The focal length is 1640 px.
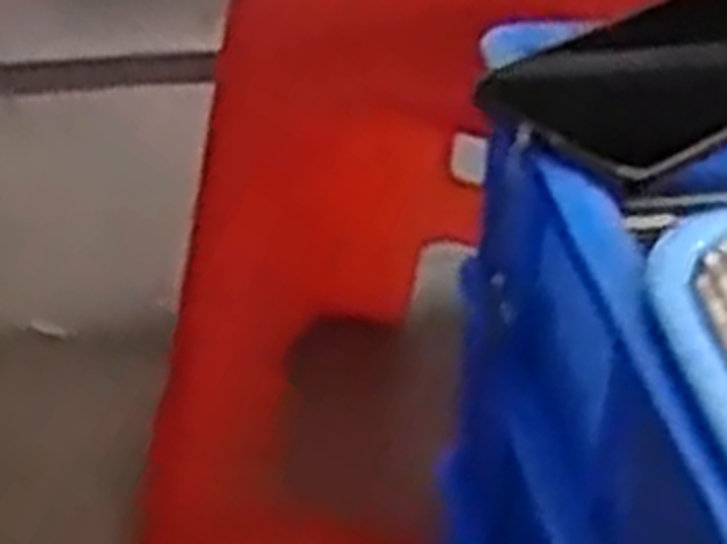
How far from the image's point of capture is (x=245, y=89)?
79.5 centimetres

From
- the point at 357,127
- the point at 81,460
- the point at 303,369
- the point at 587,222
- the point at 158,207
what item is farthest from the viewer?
the point at 158,207

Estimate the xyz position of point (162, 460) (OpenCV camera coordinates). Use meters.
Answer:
(-0.111, 0.105, 0.931)

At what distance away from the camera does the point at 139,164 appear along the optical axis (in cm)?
158.9

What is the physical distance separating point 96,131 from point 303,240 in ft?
2.662

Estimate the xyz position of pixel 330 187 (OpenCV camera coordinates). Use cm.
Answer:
(-1.6, -4.2, 80.3)

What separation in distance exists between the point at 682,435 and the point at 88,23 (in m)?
1.760

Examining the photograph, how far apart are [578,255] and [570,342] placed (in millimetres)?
44

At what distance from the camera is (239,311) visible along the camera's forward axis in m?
0.861

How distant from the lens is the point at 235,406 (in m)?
0.887

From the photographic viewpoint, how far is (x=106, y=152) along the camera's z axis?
1594 mm

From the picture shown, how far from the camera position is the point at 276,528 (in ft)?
2.999

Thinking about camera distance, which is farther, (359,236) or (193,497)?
(193,497)

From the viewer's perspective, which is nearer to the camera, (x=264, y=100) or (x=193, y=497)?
(x=264, y=100)

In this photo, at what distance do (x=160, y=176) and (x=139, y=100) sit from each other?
0.076 metres

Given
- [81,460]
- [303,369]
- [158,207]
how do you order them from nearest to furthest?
1. [303,369]
2. [81,460]
3. [158,207]

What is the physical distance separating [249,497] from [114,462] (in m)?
0.346

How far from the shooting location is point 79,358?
4.058 ft

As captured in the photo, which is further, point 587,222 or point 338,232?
point 338,232

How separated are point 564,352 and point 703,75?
0.360m

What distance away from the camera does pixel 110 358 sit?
1.236 metres

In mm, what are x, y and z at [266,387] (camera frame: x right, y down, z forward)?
(-51, 61, 875)

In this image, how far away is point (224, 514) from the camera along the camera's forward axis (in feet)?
3.042
